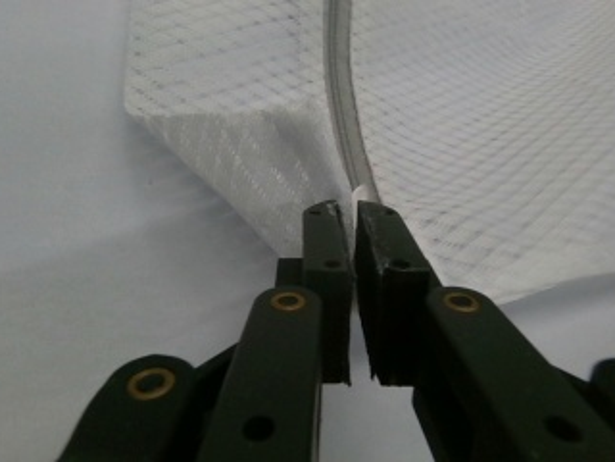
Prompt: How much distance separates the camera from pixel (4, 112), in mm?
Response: 125 millimeters.

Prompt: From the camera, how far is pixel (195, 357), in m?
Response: 0.118 meters.

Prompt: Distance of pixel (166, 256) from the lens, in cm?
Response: 12.4 centimeters.

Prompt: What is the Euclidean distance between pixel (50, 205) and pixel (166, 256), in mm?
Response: 36 millimeters.

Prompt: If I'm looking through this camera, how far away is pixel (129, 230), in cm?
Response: 12.3 centimeters.

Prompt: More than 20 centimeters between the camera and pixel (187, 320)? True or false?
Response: False.

